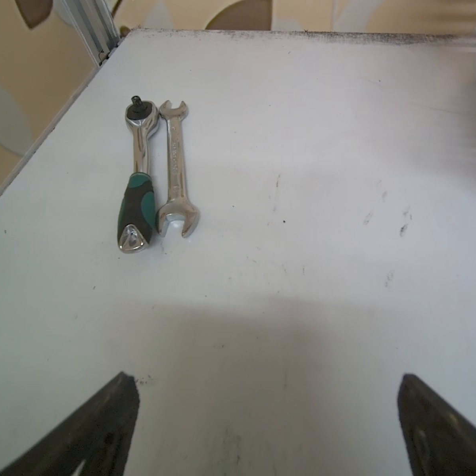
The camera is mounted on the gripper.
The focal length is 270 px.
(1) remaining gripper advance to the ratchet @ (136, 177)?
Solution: 5.6 in.
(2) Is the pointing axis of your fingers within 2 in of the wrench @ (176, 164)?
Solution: No.
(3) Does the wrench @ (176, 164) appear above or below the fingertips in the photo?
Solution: Above.
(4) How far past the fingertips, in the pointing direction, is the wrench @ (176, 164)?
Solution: 6.3 in.
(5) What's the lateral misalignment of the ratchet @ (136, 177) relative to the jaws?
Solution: Left 4.0 in.
